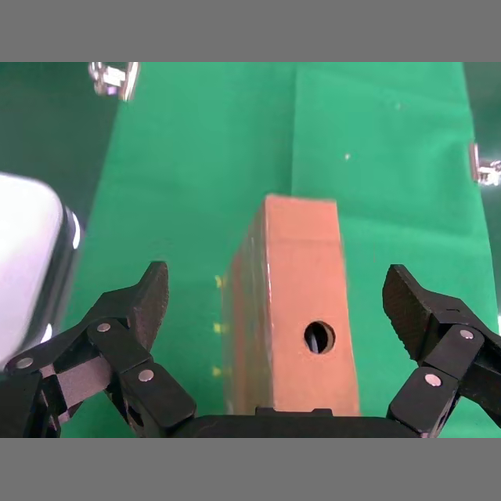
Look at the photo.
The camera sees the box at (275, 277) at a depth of 20.4 centimetres.
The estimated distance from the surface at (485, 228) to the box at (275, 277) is 49.1 centimetres.
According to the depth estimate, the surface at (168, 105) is 54.3 centimetres from the camera.
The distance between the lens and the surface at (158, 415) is 7.2 centimetres.
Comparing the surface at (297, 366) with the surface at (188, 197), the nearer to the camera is the surface at (297, 366).
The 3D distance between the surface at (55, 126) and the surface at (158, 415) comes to 63.3 centimetres.
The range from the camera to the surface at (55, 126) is 57.2 centimetres.
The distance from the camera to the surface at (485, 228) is 53.3 centimetres.
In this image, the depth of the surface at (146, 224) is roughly 47.7 centimetres.
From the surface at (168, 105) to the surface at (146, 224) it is 20.5 centimetres.
